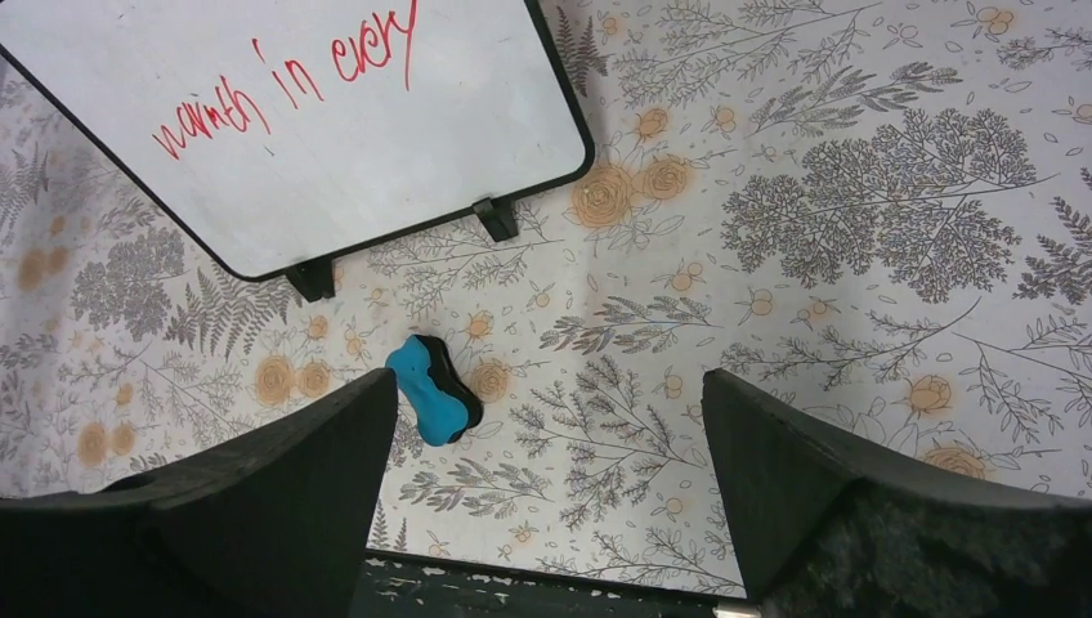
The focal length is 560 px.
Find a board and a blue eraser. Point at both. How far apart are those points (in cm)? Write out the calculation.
Board: pixel (316, 122), depth: about 32.8 cm
Blue eraser: pixel (444, 404), depth: about 35.0 cm
Offset across the image: about 18.5 cm
Depth offset = 35.0 - 32.8 = 2.2 cm
Straight-line distance = sqrt(offset across the image^2 + depth offset^2) = sqrt(18.5^2 + 2.2^2) = 18.6 cm
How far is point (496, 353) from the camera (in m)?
0.37
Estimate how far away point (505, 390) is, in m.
0.36
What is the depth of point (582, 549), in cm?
32.9
